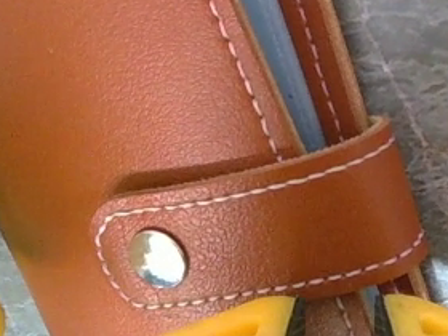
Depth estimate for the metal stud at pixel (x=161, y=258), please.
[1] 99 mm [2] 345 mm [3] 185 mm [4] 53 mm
1

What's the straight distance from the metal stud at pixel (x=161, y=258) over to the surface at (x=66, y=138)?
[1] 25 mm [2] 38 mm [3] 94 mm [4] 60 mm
1

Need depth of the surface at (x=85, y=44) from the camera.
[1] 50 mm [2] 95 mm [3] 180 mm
2

